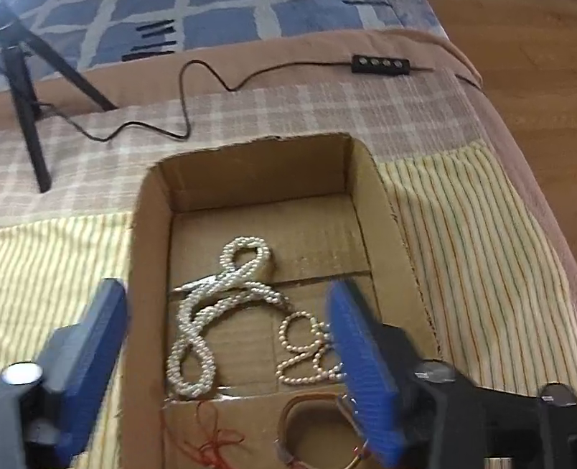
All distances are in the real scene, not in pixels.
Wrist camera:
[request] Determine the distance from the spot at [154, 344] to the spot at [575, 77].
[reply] ~123.1 centimetres
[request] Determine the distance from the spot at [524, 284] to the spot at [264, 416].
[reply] ~21.6 centimetres
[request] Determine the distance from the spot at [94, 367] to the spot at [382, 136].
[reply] ~38.2 centimetres
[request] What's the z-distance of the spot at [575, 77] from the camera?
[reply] I'd estimate 98.0 centimetres.
